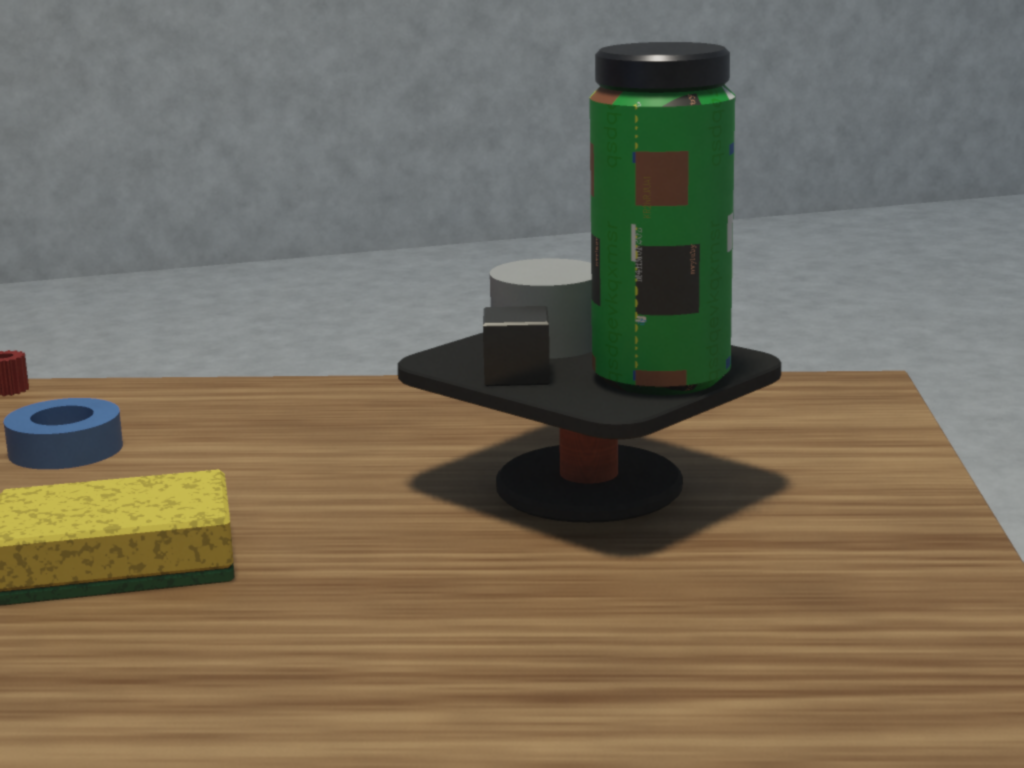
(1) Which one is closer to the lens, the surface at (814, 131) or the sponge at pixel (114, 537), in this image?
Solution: sponge at pixel (114, 537)
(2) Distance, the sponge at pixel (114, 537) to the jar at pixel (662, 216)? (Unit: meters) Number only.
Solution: 0.262
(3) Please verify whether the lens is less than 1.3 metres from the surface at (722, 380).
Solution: yes
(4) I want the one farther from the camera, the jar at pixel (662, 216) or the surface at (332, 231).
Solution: surface at (332, 231)
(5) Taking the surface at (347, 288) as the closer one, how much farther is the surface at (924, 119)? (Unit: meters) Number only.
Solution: 0.689
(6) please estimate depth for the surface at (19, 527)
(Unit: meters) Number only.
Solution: 0.680
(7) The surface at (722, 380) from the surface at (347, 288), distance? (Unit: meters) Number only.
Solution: 3.080
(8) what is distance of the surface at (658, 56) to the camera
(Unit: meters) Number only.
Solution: 0.668
